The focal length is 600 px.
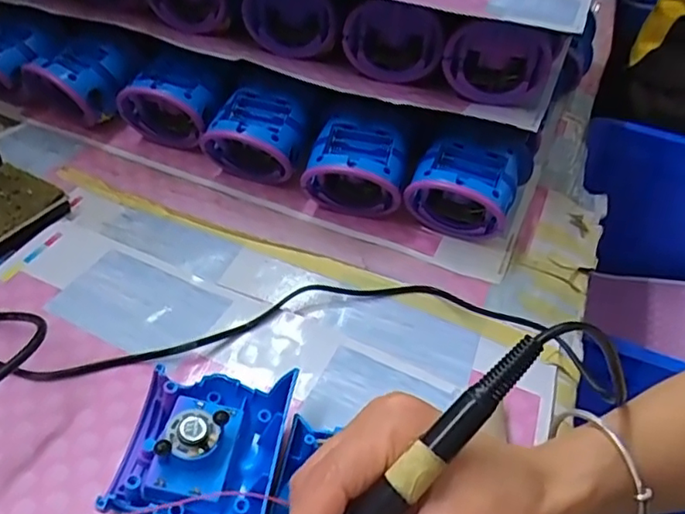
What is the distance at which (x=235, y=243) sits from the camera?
0.470 metres

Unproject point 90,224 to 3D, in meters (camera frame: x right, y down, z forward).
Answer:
(-0.199, -0.026, 0.475)

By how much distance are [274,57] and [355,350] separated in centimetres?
26.8

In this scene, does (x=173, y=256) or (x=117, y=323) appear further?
(x=173, y=256)

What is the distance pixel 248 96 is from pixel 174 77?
75 millimetres

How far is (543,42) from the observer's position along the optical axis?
1.443 ft

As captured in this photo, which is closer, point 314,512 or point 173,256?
point 314,512

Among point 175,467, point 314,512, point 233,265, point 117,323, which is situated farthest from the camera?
point 233,265

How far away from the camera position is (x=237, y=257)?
457 mm

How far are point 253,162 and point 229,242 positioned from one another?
92mm

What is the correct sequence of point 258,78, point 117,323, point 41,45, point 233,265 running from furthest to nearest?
point 41,45, point 258,78, point 233,265, point 117,323

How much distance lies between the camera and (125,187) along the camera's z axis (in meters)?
0.518

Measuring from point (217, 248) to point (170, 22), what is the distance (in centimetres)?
22.9

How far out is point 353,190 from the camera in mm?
504

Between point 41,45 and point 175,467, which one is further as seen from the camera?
point 41,45

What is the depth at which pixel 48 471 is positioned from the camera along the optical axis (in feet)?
1.076

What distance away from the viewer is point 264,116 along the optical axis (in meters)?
0.515

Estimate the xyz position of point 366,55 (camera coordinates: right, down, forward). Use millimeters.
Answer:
(20, -169, 501)

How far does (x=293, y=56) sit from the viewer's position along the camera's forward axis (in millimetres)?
527

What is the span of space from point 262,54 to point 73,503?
36.8cm

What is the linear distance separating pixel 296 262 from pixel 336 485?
0.257 meters

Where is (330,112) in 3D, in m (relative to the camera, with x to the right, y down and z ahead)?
(-0.010, -0.120, 0.499)

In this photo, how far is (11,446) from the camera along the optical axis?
13.23 inches
